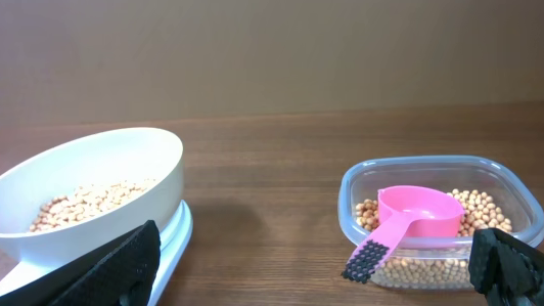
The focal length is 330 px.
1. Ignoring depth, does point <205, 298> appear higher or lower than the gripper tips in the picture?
Lower
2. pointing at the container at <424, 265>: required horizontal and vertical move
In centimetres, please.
8.0 centimetres right; 13.7 centimetres down
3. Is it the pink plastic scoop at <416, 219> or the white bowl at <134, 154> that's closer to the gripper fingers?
The pink plastic scoop
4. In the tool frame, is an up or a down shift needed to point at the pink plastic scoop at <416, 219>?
Down
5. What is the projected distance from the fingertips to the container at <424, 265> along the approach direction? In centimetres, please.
11.6 centimetres
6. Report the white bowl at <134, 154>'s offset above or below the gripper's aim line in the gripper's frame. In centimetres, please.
12.0 centimetres down
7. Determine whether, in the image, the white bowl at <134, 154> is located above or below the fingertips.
Above
